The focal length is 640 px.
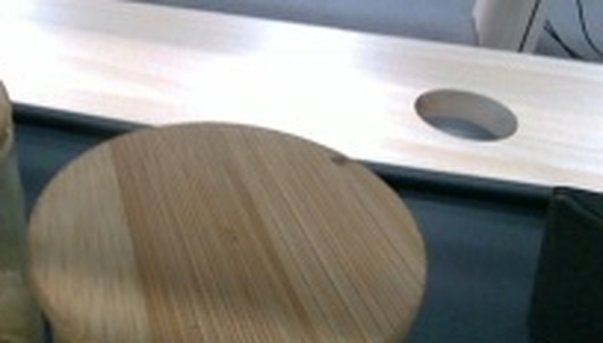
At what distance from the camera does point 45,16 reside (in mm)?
450

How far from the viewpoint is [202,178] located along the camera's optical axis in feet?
0.479

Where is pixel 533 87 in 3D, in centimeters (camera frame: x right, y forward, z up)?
(14.4, 44.1, 5.4)

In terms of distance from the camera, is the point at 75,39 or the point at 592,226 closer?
the point at 592,226

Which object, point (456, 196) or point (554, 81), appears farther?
point (554, 81)

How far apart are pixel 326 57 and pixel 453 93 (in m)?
0.083

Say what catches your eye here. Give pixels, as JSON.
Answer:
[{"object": "short jar", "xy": [229, 240]}]

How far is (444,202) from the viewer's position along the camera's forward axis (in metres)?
0.317

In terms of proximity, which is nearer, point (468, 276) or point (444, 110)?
point (468, 276)

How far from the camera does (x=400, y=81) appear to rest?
1.390 ft

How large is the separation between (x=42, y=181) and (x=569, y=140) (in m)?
0.286

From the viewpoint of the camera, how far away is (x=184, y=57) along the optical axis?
0.417 m

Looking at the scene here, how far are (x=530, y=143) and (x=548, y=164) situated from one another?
1.9 centimetres

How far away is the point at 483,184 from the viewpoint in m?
0.323

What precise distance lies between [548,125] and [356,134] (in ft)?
0.379

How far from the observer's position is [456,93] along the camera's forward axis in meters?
0.422

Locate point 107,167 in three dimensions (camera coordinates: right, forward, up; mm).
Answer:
(-45, 146, 1)

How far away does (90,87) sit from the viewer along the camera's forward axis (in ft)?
1.216
